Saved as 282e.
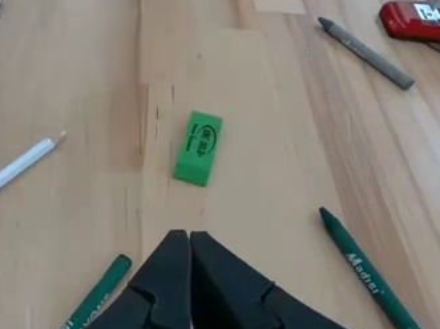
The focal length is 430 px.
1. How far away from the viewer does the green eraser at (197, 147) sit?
24.8 centimeters.
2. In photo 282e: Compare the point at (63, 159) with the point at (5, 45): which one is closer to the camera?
The point at (63, 159).
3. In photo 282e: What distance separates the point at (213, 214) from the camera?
23.2 centimeters.
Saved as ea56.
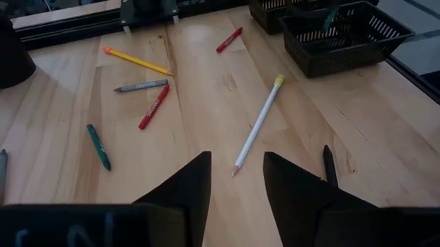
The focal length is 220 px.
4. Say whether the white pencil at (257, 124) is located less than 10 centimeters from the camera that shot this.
No.
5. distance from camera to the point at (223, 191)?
24.4 centimeters.
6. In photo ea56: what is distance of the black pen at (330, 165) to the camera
24.7 centimeters.
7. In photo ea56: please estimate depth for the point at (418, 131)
27.1 centimeters.
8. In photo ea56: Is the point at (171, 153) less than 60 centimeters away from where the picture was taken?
Yes.
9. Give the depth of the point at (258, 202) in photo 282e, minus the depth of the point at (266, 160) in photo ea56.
14.2 centimeters.
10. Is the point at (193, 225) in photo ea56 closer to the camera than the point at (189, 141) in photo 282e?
Yes.
